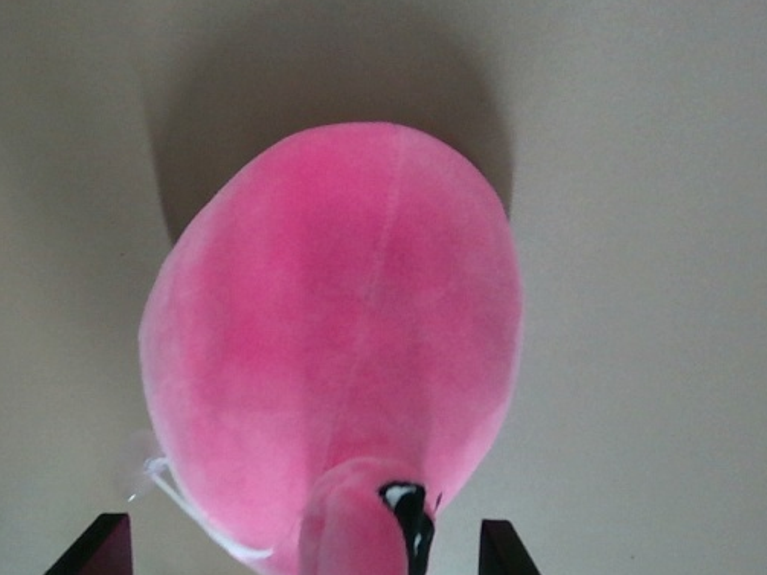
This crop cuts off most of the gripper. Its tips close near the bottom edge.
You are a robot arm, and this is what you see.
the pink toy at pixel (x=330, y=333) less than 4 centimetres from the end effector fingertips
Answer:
No.
